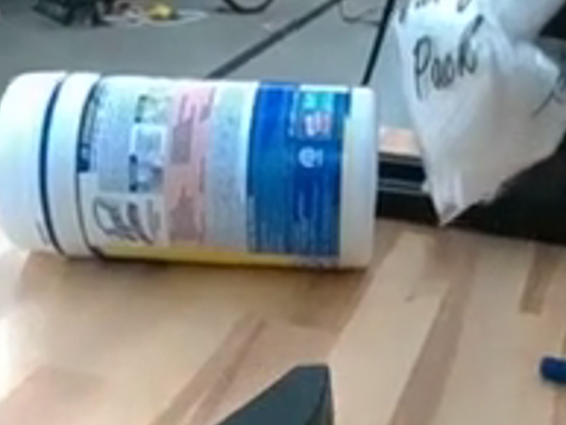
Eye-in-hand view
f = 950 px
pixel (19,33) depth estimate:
411.4 cm
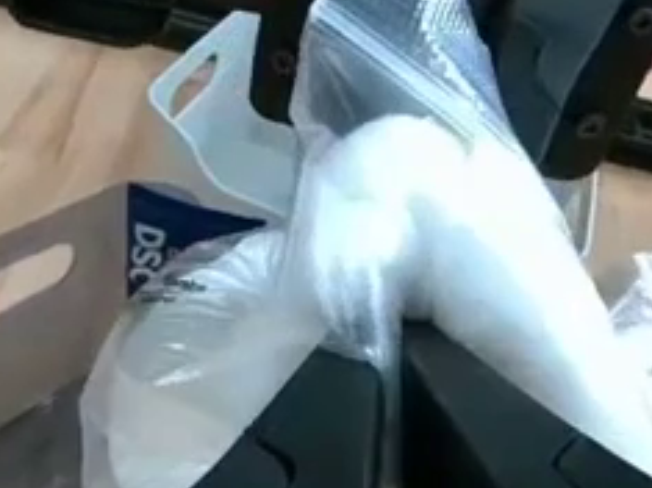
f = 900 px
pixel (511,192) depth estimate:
11.4 cm
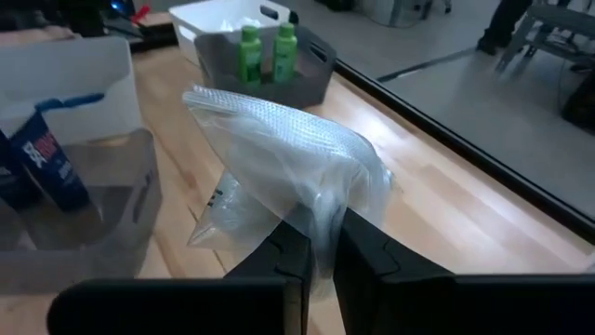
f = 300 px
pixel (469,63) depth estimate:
266.5 cm
